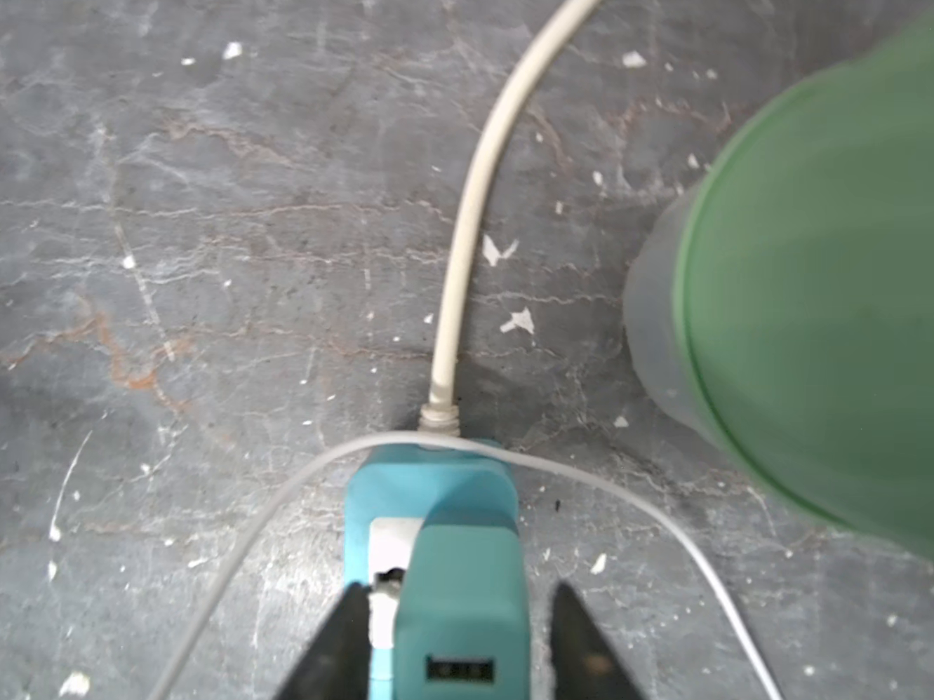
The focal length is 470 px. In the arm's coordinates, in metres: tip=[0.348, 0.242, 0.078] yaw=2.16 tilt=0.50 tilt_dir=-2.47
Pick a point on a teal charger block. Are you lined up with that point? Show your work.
Teal charger block: pixel (461, 642)
Going straight down, the gripper lands at: (468, 604)
Gap right in the image ≈ 0.000 m
Gap up in the image ≈ 0.001 m
Image right, in the arm's axes = (cos(yaw), sin(yaw)) = (cos(2.16), sin(2.16)) = (-0.556, 0.831)
Image up, in the arm's axes = (-sin(yaw), cos(yaw)) = (-0.831, -0.556)
Move = gap right × image right + gap up × image up = 0.000 × (-0.556, 0.831) + 0.001 × (-0.831, -0.556) = (-0.001, -0.001) m
Target = tip + move = (0.348, 0.242) + (-0.001, -0.001) = (0.347, 0.241) m
Distance to move = √((-0.001)² + (-0.001)²) = 0.001 m
Lined up (within 0.02 m)? 0.001 < 0.02, so yes
